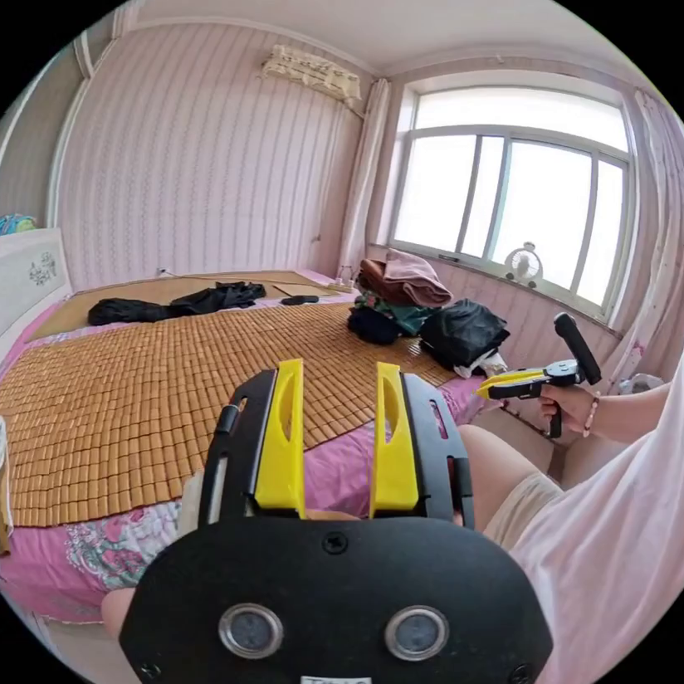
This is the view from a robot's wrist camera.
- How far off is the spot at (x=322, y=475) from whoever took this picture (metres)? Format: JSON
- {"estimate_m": 0.441}
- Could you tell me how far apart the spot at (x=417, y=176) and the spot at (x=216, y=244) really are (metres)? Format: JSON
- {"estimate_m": 2.362}
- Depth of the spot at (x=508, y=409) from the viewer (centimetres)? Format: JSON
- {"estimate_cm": 175.5}
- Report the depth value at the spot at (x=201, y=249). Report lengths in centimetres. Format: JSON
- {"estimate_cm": 196.9}
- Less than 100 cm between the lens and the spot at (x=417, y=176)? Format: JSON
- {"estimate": false}
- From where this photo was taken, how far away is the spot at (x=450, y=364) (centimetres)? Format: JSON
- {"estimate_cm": 95.5}
